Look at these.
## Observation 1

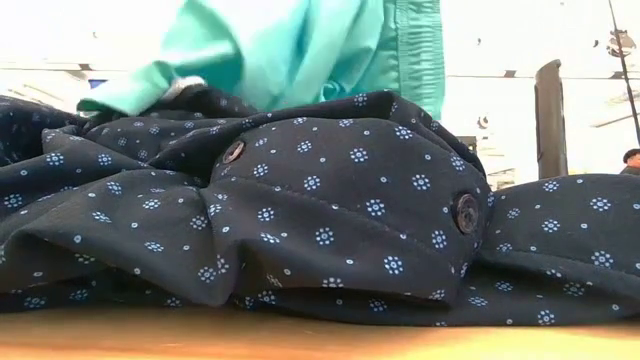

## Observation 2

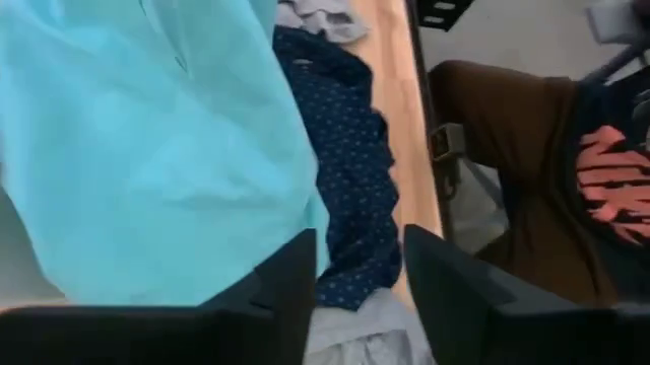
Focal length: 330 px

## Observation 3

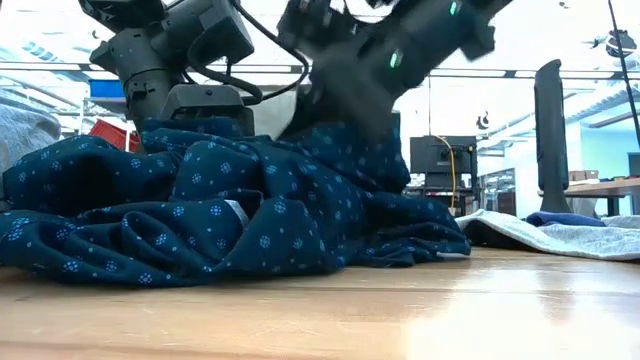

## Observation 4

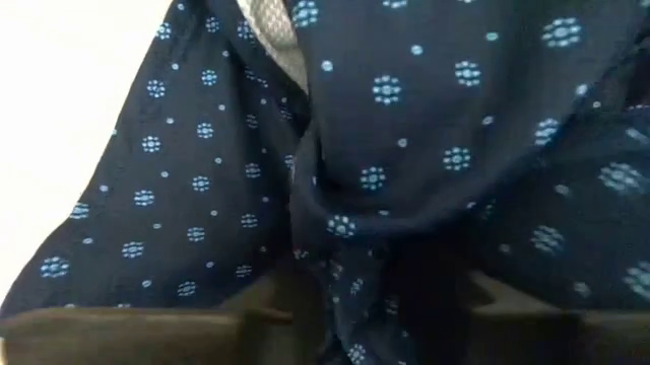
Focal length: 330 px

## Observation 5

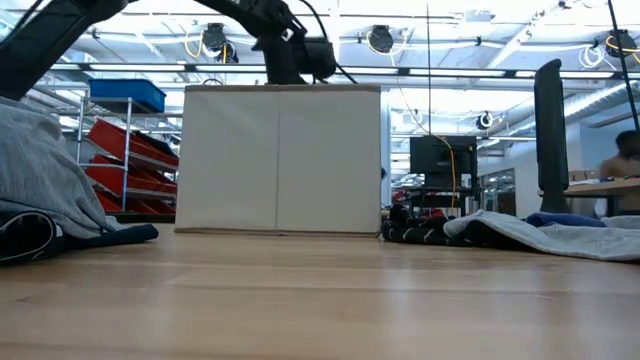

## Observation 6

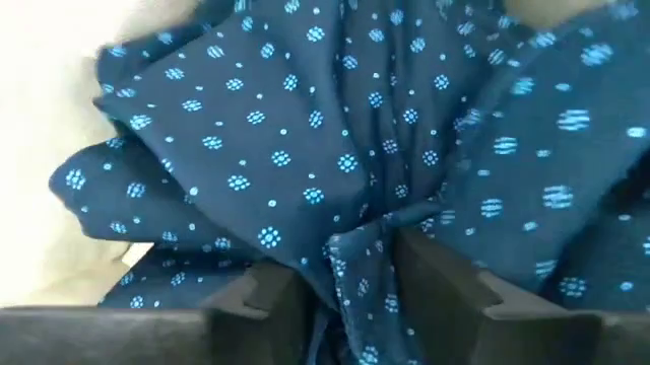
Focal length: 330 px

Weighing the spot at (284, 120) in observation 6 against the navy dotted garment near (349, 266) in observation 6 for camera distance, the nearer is the navy dotted garment near (349, 266) in observation 6.
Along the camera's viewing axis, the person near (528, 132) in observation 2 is 666 millimetres out.
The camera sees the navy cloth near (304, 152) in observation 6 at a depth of 103 millimetres.
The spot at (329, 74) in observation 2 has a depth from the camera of 477 millimetres.
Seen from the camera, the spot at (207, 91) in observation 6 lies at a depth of 106 millimetres.
